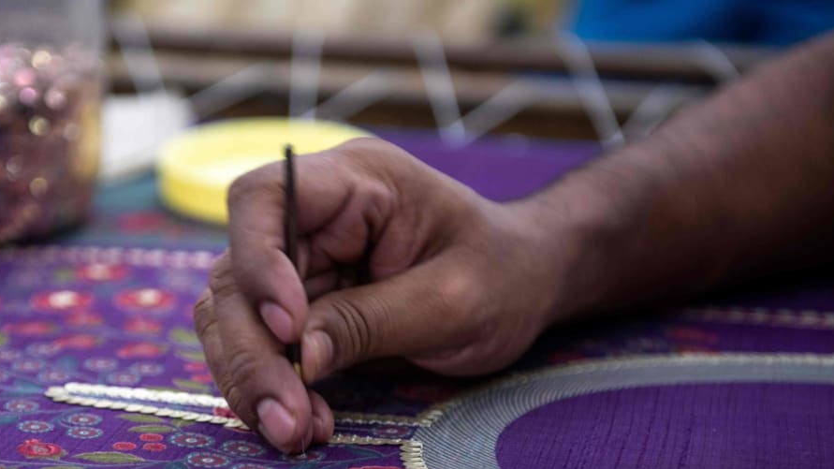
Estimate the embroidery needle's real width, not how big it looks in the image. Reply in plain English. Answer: I'd estimate 0.3 centimetres.
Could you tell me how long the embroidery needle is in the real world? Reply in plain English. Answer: 9.1 centimetres, roughly.
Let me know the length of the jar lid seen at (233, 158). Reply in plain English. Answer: 10.2 centimetres end to end.
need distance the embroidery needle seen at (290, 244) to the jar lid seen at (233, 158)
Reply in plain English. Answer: Straight line: 36.0 centimetres.
